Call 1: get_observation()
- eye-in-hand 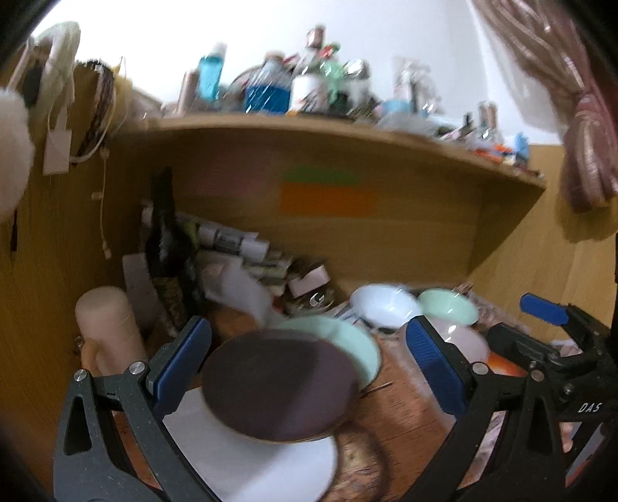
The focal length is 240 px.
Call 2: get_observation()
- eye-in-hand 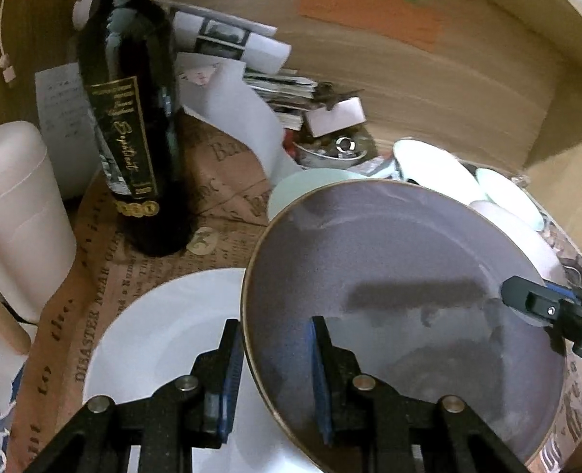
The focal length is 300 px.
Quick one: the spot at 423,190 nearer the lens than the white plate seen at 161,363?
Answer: No
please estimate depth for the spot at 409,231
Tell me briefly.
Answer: I'd say 0.181 m.
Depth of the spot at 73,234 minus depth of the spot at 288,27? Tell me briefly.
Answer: -0.124 m.
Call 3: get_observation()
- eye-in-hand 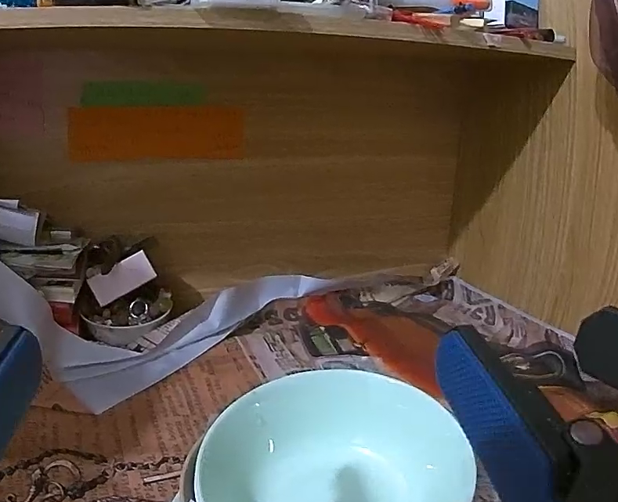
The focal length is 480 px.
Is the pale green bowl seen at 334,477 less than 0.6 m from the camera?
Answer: Yes
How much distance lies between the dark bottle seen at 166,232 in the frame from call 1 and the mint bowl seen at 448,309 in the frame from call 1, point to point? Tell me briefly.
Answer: I'd say 0.572 m.
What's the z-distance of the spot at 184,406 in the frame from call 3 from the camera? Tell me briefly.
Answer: Its depth is about 0.420 m.
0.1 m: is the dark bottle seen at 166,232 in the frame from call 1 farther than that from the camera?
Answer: Yes
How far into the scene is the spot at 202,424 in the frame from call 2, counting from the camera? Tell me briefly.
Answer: That's 0.063 m.
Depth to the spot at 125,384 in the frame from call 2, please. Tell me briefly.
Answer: 0.142 m from the camera.
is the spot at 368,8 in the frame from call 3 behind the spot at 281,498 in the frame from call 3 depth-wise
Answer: Yes
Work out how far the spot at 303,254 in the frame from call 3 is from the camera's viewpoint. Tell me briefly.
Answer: Approximately 0.640 m.
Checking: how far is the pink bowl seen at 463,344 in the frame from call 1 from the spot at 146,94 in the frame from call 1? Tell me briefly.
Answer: Around 0.716 m.
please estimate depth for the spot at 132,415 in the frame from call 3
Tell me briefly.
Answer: Close to 0.395 m.
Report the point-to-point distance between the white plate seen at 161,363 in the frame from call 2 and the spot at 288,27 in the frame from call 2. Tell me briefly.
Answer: Roughly 0.398 m in a straight line.
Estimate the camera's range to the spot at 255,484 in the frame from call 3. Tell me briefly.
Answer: About 0.262 m.
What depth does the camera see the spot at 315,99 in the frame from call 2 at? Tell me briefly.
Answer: Maybe 0.332 m.
